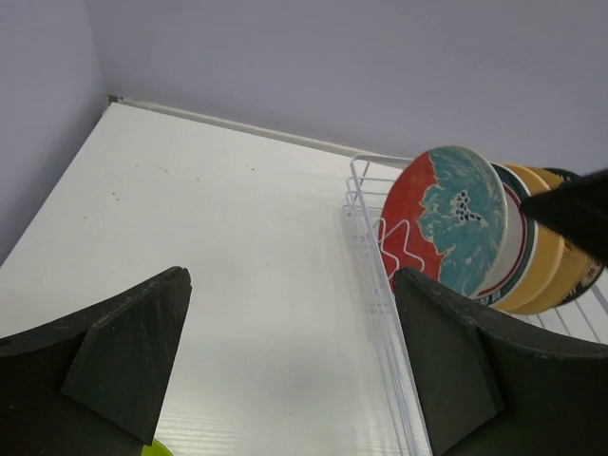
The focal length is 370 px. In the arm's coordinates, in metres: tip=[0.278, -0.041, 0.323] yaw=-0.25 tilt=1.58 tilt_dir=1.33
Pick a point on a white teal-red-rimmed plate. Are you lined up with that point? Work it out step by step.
White teal-red-rimmed plate: pixel (444, 213)
Spot straight below the gripper: (233, 436)
Offset right in the image ≈ 0.220 m
Offset up in the image ≈ 0.233 m
Image right, in the arm's axes = (cos(yaw), sin(yaw)) = (cos(-0.25), sin(-0.25)) = (0.969, -0.247)
Image up, in the arm's axes = (-sin(yaw), cos(yaw)) = (0.247, 0.969)
Move = offset right * image right + offset up * image up = 0.220 * (0.969, -0.247) + 0.233 * (0.247, 0.969) = (0.271, 0.171) m
New position = tip + move = (0.278, -0.041) + (0.271, 0.171) = (0.549, 0.130) m
Distance to move = sqrt(0.271^2 + 0.171^2) = 0.320 m
Lined up (within 0.02 m)? 0.320 >= 0.02, so no
